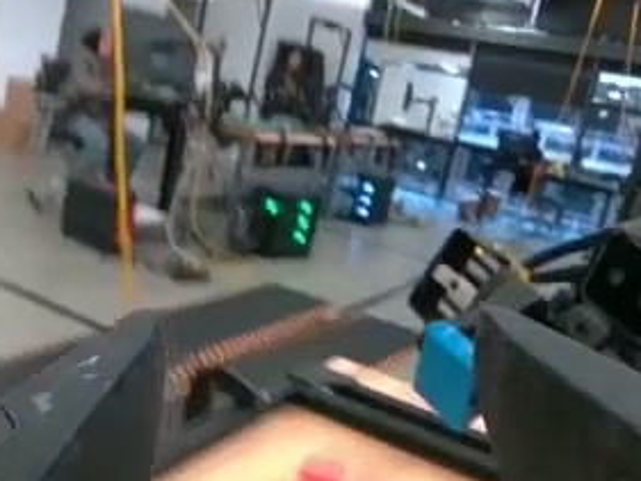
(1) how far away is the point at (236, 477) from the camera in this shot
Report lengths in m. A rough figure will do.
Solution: About 0.6 metres.
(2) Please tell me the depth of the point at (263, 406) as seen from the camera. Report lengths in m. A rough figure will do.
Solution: About 0.7 metres.
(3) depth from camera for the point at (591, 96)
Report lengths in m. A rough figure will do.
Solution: About 5.2 metres.
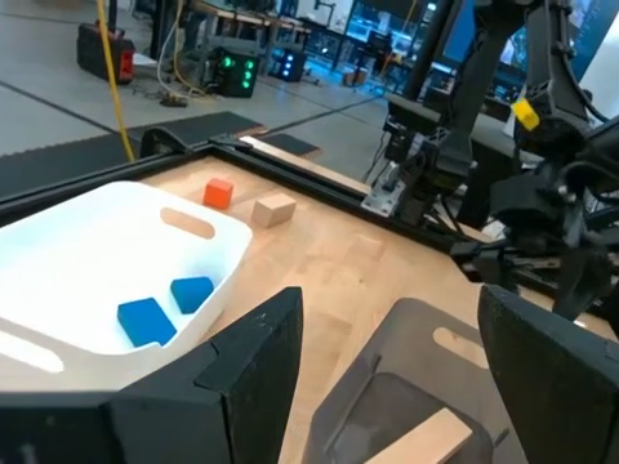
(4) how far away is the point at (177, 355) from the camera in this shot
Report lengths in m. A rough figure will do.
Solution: About 0.3 metres.
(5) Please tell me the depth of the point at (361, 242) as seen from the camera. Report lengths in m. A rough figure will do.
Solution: About 0.6 metres.
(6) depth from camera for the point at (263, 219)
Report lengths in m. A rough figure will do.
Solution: About 0.6 metres.
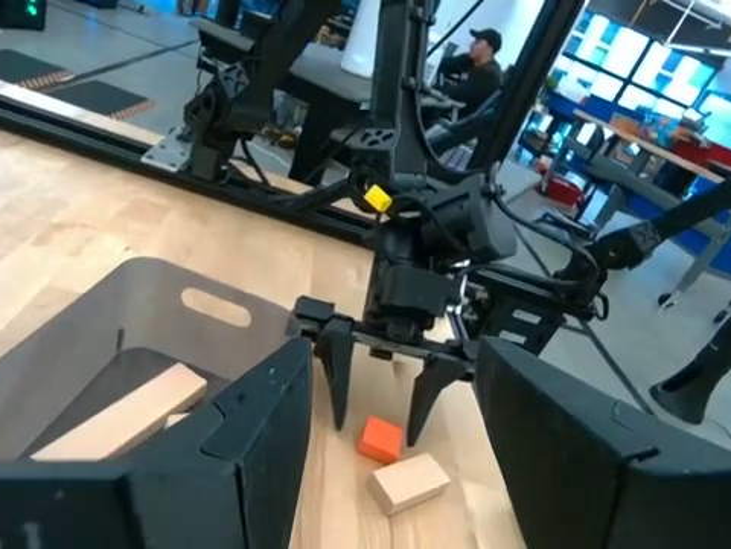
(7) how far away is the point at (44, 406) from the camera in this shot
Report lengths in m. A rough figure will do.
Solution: About 0.3 metres.
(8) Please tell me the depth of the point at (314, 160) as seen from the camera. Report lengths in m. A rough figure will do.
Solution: About 1.0 metres.
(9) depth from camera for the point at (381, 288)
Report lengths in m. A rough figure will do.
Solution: About 0.4 metres.
